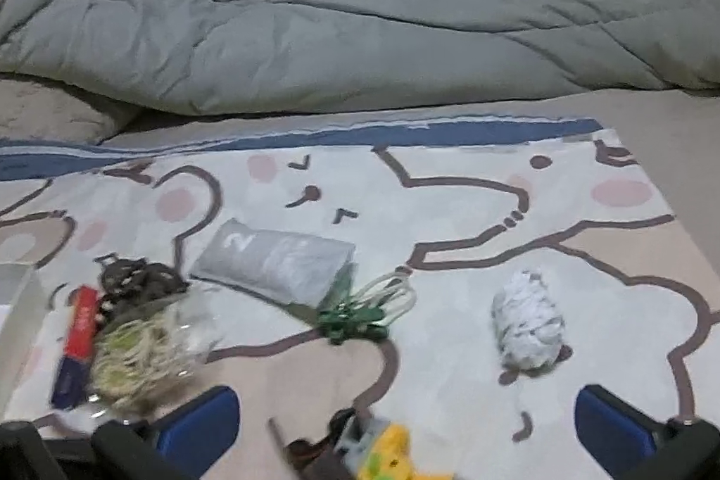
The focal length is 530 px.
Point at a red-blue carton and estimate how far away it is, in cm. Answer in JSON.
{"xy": [75, 346], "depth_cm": 31.9}
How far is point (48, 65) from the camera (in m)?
0.585
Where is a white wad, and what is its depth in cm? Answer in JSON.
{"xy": [528, 321], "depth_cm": 35.3}
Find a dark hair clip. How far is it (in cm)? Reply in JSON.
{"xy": [142, 281], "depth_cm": 38.7}
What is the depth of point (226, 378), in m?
0.357
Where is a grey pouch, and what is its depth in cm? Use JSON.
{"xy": [278, 258], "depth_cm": 42.2}
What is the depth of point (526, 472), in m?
0.297
